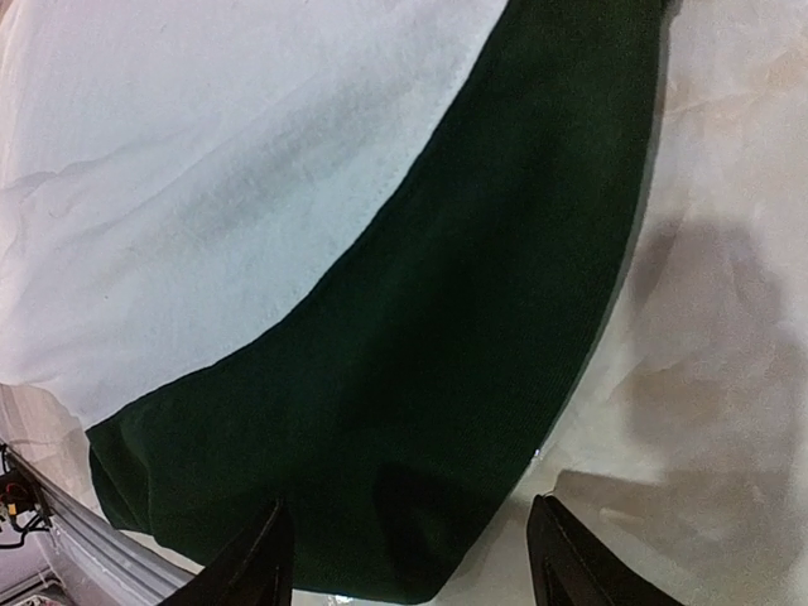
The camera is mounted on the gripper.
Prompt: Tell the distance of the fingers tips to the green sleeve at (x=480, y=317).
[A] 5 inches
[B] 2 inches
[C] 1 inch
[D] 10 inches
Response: B

